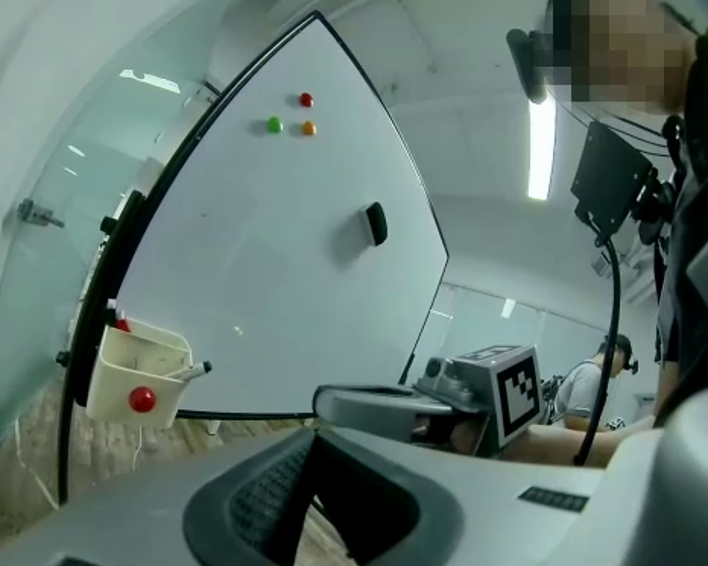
1. How far is pixel (493, 258) from me, looking through this camera?
10.1 ft
2. Please tell me the depth of the whiteboard at (281, 260) as seen from the camera.
1.4 ft
3. i need the depth for pixel (497, 314)
9.5 ft
